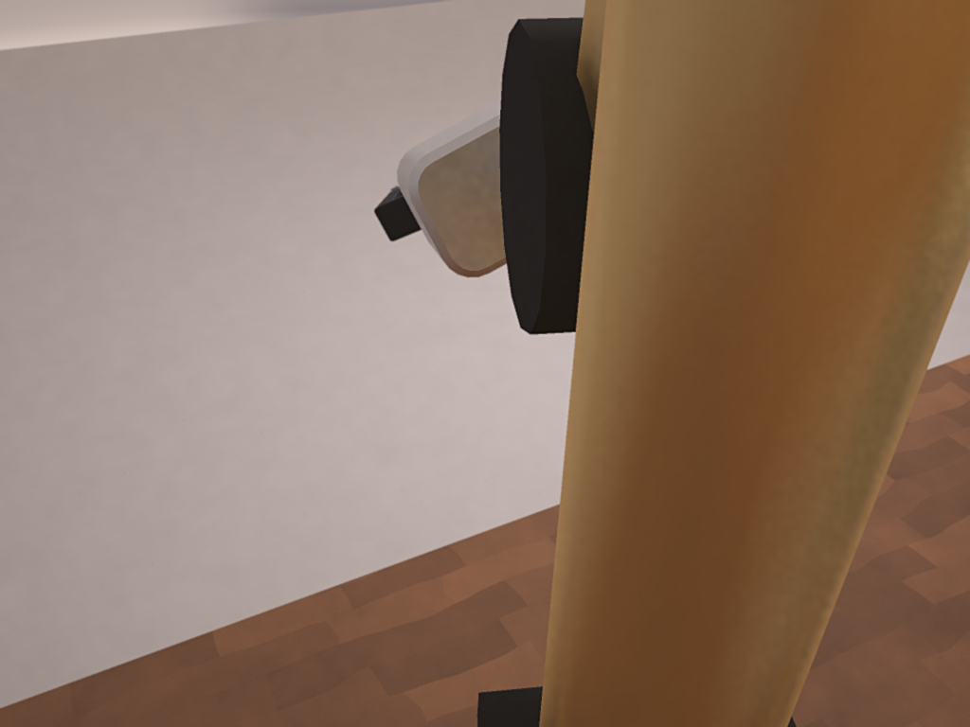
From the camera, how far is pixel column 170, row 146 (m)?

Approx. 2.95 meters.

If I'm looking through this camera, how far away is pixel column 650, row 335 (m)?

Approx. 0.16 meters.

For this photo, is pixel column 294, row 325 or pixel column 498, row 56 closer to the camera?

Pixel column 294, row 325.

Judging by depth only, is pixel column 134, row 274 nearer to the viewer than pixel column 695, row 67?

No.

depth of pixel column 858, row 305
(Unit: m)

Approx. 0.14 meters.

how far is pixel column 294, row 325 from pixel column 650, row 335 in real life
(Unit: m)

Approx. 1.93 meters.

